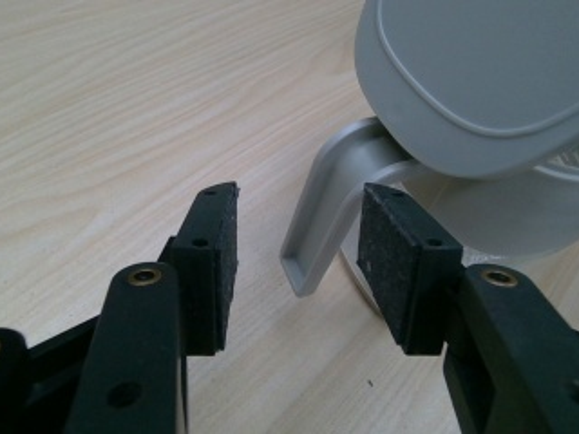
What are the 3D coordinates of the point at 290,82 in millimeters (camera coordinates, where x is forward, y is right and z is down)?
(286, 0, -98)

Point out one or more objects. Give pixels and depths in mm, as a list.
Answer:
- grey curved handle (326, 208): 123 mm

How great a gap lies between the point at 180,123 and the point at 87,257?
0.339 ft

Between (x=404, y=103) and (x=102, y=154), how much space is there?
0.179m

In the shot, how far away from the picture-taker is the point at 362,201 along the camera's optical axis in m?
0.107

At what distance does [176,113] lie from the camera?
247 mm

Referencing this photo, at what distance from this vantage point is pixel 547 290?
0.206m

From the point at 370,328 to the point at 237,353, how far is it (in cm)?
6.0

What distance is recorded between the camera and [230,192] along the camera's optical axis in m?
0.107

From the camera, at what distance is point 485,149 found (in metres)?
0.100

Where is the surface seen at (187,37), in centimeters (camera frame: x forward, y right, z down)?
(30.4, -8.0, -14.1)

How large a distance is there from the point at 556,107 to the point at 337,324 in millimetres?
120

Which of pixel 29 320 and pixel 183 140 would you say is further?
pixel 183 140

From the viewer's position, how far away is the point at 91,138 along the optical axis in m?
0.223

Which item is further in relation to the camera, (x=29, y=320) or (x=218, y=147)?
(x=218, y=147)

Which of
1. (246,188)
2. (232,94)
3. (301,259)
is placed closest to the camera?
(301,259)

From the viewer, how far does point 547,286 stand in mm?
207

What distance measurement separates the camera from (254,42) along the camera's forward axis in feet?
1.026
